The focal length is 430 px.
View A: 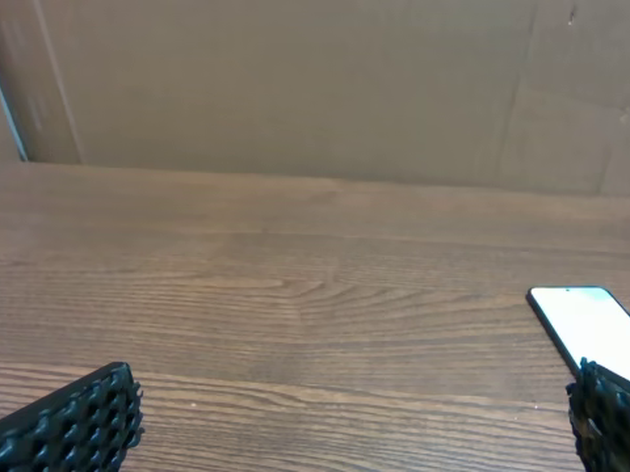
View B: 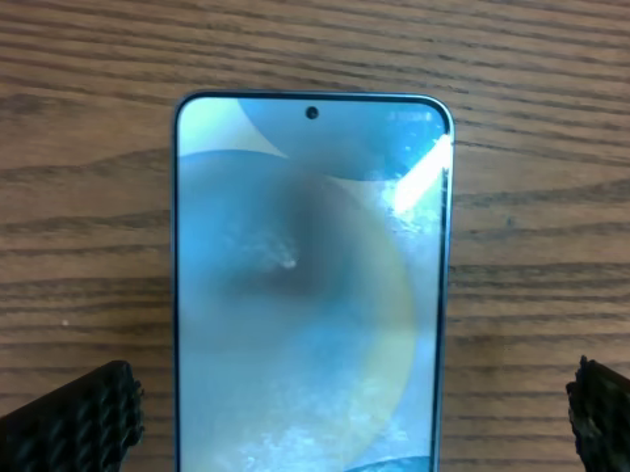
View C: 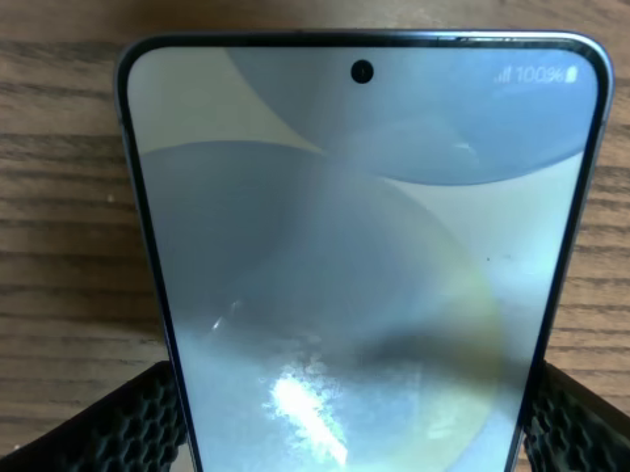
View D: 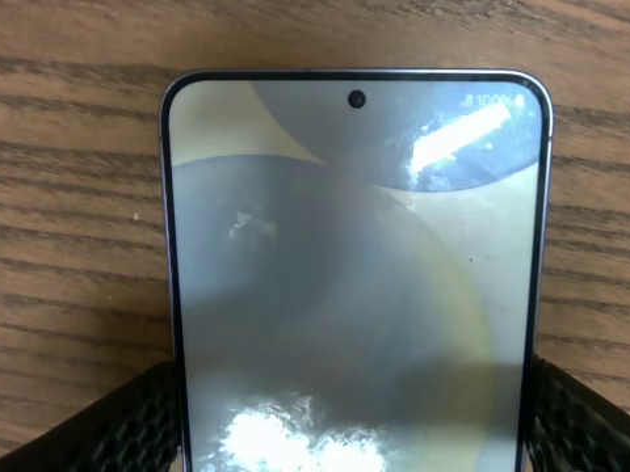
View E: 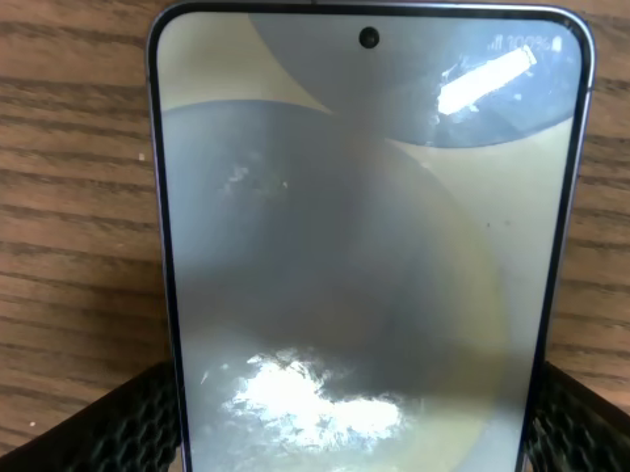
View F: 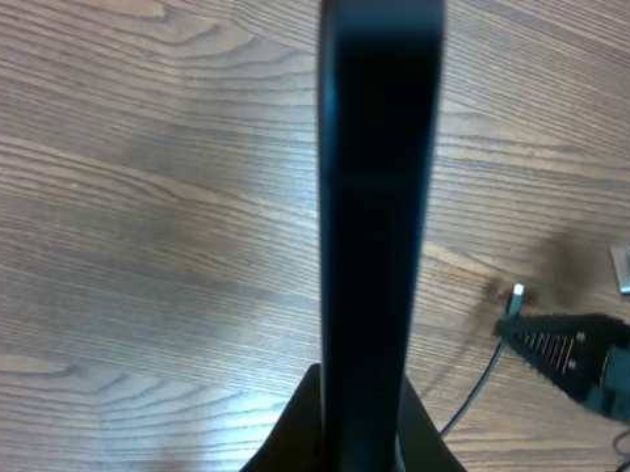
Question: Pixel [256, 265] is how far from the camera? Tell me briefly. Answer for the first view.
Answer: Roughly 431 millimeters from the viewpoint.

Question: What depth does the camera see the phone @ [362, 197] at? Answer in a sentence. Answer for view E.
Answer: The phone @ [362, 197] sits about 79 millimeters away.

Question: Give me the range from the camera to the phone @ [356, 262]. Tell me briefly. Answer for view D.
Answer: Somewhere near 87 millimeters.

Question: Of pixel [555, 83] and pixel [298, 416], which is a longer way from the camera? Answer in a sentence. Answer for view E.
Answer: Pixel [298, 416] is the farther one.

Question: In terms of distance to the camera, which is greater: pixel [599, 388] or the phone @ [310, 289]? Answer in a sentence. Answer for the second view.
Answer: The phone @ [310, 289], it's more distant.

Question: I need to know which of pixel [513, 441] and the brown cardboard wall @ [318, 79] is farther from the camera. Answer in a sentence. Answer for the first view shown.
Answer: That would be the brown cardboard wall @ [318, 79].

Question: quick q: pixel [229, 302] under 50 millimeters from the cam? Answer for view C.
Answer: no

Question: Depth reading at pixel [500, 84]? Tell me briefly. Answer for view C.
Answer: Somewhere near 60 millimeters.

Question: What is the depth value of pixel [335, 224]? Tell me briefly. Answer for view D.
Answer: Somewhere near 86 millimeters.

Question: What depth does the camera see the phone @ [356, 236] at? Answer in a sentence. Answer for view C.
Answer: It's roughly 72 millimeters from the lens.

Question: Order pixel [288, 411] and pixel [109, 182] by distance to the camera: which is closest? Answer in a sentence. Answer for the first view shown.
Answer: It's pixel [288, 411].

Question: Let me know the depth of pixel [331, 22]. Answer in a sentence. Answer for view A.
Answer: It's roughly 531 millimeters from the lens.

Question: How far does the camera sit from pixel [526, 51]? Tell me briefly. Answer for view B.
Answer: About 118 millimeters.

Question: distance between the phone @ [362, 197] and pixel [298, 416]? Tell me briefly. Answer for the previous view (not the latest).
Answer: Somewhere around 50 millimeters.

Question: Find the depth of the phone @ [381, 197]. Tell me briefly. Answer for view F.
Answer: Roughly 43 millimeters from the viewpoint.

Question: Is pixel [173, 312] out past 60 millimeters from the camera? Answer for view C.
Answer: yes

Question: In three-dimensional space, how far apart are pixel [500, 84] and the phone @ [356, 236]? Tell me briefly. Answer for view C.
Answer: Roughly 32 millimeters in a straight line.

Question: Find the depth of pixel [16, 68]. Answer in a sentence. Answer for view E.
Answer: I'd estimate 84 millimeters.

